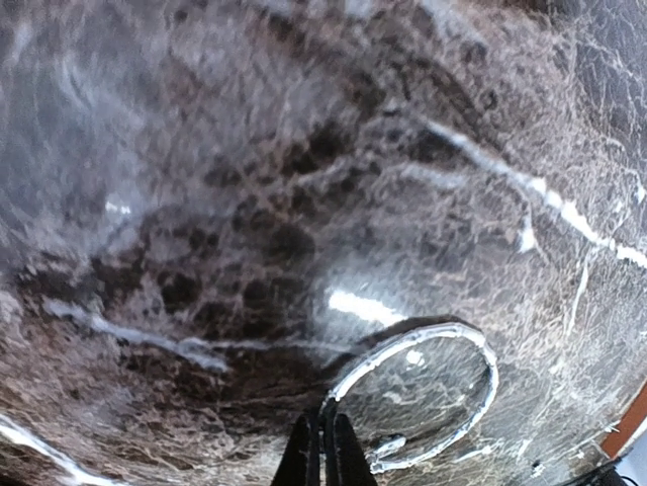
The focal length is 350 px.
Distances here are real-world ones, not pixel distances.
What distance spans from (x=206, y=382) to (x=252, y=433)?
0.026 m

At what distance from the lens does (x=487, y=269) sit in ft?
0.280

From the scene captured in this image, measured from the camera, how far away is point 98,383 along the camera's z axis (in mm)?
73

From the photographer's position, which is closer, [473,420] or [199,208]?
[199,208]

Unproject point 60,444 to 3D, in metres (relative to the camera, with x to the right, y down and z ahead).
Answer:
(-0.084, 0.066, 0.080)

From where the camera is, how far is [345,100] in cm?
6.0

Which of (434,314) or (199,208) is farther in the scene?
(434,314)

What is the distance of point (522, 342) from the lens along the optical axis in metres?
0.104

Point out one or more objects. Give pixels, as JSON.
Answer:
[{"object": "bangle", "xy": [435, 328]}]

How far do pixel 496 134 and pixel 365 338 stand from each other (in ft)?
0.193

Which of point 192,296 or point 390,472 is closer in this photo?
point 192,296

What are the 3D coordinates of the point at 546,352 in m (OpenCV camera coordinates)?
(0.092, 0.043, 0.112)

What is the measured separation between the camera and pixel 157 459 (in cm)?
8.9

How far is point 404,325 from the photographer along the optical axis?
8.6 cm

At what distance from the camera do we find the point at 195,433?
0.087 meters

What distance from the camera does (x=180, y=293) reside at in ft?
0.225

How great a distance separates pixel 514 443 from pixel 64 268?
20.9 centimetres
